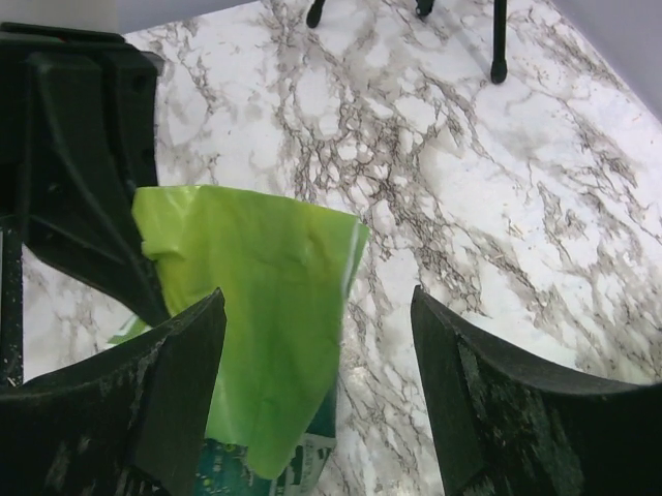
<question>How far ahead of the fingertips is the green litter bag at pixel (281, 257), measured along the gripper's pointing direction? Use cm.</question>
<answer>2.1 centimetres</answer>
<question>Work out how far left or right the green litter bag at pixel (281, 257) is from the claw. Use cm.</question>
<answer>1.4 centimetres to the left</answer>
